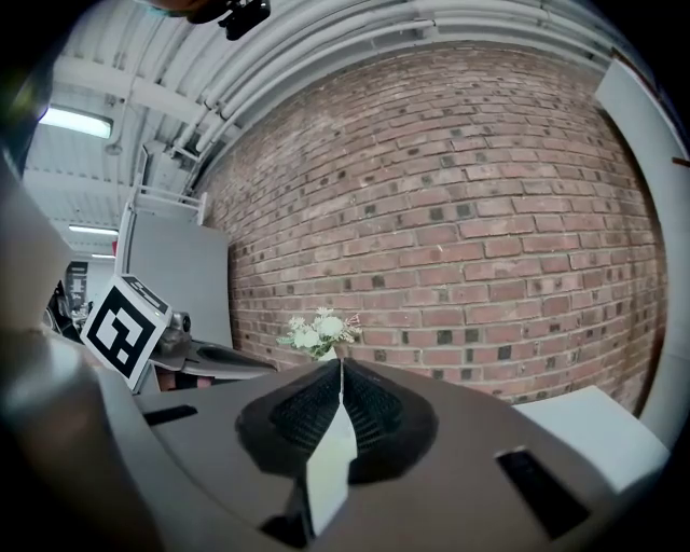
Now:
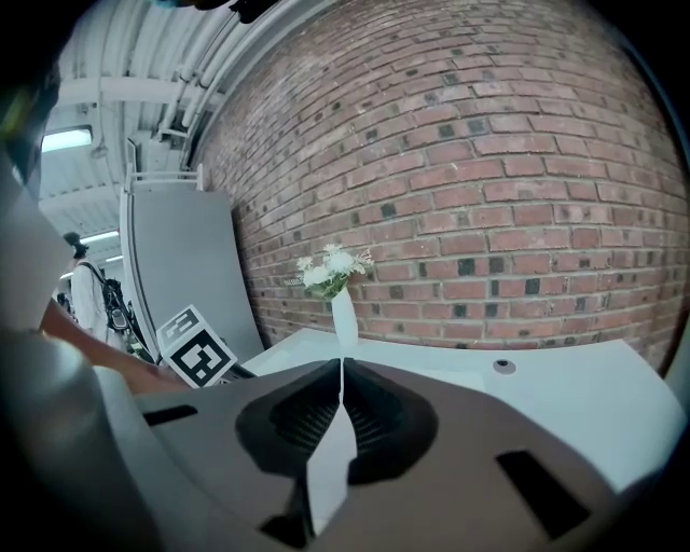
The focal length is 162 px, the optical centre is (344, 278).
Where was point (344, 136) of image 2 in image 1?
[345, 206]
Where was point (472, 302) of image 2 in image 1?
[449, 367]
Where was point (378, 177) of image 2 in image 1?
[372, 250]
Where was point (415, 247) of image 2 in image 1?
[400, 317]
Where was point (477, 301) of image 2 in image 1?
[453, 366]
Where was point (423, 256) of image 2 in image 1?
[406, 325]
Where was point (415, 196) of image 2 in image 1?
[403, 272]
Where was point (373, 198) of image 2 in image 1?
[365, 269]
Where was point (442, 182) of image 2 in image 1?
[428, 262]
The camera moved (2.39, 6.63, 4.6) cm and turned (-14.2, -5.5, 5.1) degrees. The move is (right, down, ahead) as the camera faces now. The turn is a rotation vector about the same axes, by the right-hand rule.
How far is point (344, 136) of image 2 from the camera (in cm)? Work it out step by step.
Match in image 1: (345, 206)
Lens distortion: too large to triangulate
Depth by eye ≈ 41.3 cm
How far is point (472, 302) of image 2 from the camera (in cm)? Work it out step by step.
Match in image 1: (449, 367)
Lens distortion: too large to triangulate
Depth by eye ≈ 35.3 cm
